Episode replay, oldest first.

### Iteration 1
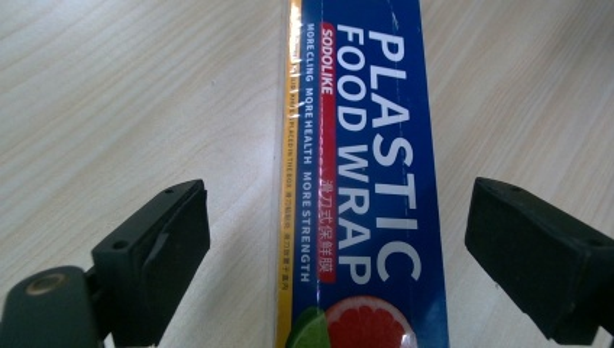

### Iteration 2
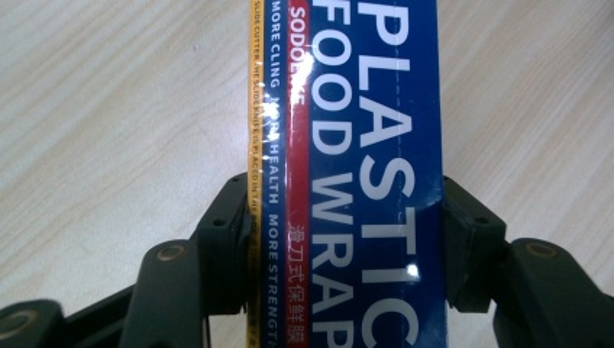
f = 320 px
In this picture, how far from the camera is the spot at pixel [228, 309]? ~2.7 inches
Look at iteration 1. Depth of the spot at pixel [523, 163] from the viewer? ~6.5 inches
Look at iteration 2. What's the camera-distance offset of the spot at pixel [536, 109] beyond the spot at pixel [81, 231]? ~1.0 inches
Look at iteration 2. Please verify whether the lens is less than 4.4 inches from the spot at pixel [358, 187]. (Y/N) Y
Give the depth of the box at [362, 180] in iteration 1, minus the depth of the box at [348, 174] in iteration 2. 1.1 inches
